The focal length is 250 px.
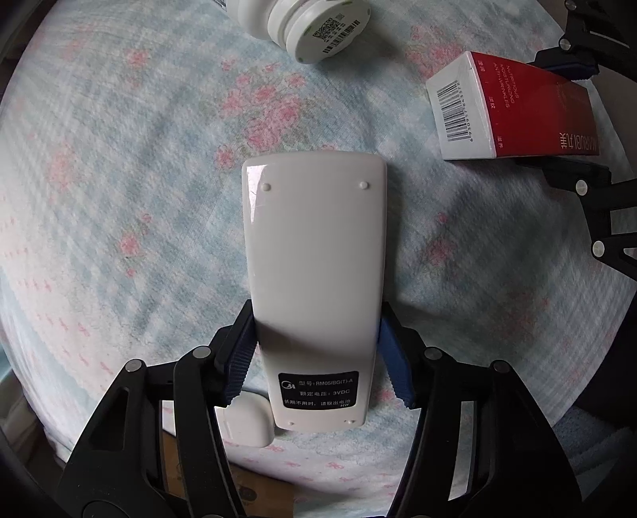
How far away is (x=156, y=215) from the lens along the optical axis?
0.349 feet

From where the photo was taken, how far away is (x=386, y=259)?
110 mm

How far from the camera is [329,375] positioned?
0.349ft

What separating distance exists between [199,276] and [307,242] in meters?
0.064

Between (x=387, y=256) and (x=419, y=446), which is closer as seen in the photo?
(x=419, y=446)

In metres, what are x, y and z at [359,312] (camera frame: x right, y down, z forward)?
(0.017, 0.022, 0.099)

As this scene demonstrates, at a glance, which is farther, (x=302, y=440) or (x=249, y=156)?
(x=302, y=440)

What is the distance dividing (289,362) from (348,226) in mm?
66

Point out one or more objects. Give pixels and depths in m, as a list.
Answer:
- checked floral cloth (120, 179): 0.099 m
- white remote (315, 271): 0.094 m

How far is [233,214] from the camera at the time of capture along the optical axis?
0.107 m

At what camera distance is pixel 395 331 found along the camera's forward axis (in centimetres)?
9.1

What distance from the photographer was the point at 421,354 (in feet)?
0.252

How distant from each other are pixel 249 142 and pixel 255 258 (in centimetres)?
5.2

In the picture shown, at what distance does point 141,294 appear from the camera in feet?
0.394

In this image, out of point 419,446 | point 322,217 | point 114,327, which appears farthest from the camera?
point 114,327

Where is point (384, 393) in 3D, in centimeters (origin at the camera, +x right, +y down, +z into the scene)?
(4.1, 8.6, 13.5)

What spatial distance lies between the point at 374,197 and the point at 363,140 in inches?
1.19

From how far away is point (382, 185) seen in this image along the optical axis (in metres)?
0.087
